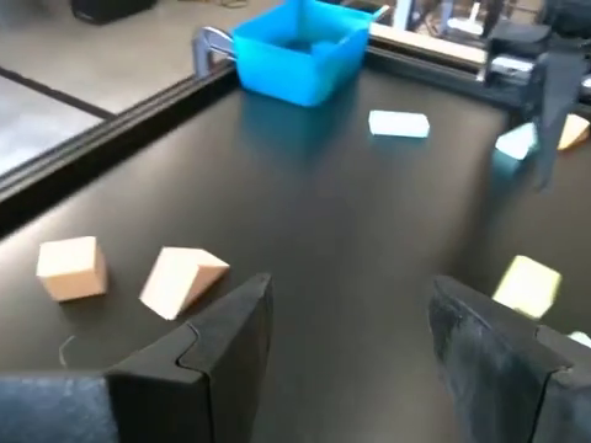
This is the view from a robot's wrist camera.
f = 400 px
Where along the depth axis is point (21, 273), counting from the camera? Tell me briefly.
Answer:
29.6 cm or so.
Is point (372, 403) more than 10 cm from where the picture was taken? True or false?
Answer:
True
Which object has the greater depth, point (470, 69) or point (342, 398)? Tell me briefly.
Answer:
Point (470, 69) is more distant.
Where along the depth axis is point (299, 110), counting from the camera? Tell me briefly.
Answer:
Estimated at 48.1 cm.
